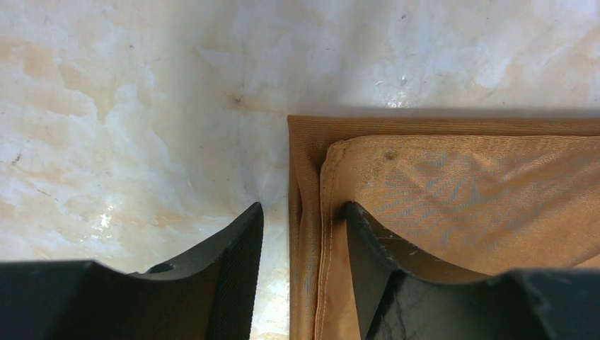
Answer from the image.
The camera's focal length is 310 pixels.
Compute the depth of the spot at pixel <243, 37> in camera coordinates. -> Around 11.4 centimeters
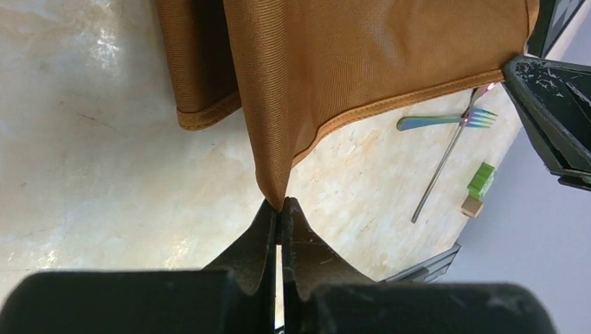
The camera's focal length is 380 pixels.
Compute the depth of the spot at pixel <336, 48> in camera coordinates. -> Around 18.9 centimeters
